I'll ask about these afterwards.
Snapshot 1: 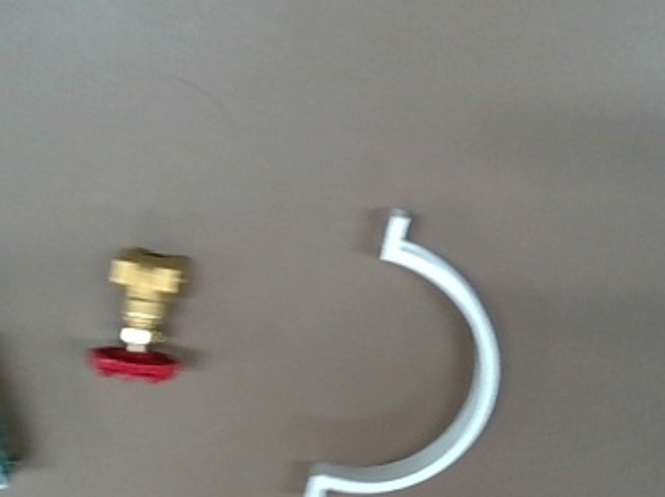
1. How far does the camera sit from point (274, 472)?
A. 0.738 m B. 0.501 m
B
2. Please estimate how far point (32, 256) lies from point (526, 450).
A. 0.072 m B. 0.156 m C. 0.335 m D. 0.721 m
C
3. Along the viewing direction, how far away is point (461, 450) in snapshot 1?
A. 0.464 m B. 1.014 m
A
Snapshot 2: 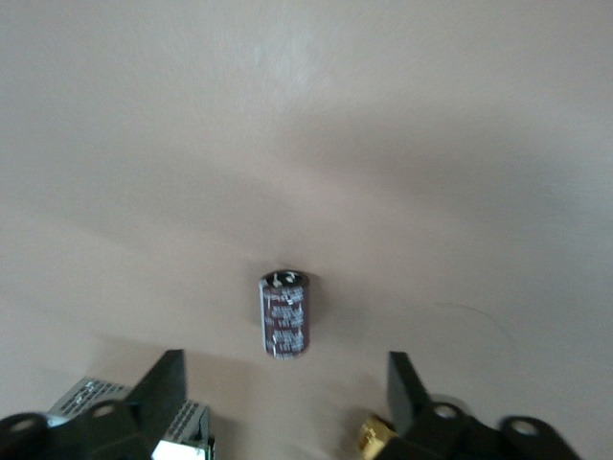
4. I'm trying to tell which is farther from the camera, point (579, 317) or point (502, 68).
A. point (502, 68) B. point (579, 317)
B
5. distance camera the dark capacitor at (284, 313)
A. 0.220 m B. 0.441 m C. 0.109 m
A
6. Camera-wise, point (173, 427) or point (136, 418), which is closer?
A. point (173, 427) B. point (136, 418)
B
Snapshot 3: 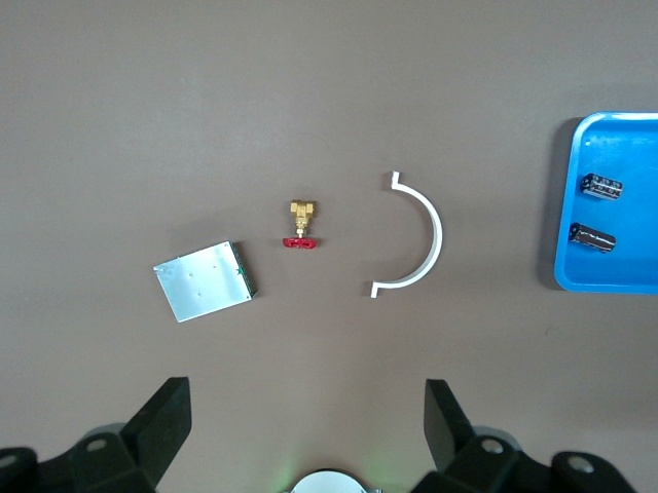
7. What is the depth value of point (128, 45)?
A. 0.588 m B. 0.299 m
A
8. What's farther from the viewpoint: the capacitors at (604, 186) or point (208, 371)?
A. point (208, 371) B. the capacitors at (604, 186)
A
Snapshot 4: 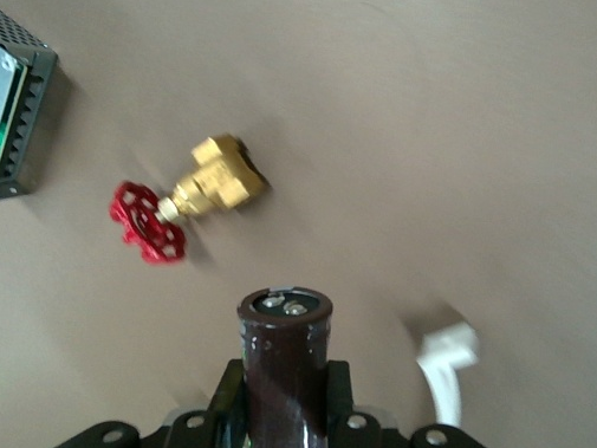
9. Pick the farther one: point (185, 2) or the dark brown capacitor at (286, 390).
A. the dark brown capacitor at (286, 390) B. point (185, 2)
B
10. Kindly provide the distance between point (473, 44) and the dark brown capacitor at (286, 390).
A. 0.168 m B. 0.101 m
A
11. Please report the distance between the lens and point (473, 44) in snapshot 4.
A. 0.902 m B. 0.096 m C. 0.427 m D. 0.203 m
D
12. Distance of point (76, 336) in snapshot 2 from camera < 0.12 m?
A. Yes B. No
B
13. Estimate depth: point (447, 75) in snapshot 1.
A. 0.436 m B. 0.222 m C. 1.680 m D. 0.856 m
A
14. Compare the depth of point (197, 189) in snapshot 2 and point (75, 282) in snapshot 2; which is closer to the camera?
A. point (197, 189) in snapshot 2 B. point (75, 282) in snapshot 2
A
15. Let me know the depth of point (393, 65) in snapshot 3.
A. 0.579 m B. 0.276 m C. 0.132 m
A
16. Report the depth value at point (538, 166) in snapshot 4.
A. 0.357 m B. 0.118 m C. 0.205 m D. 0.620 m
C
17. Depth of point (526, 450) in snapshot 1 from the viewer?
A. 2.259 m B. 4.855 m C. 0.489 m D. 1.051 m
C
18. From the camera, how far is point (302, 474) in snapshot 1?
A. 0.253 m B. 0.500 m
B
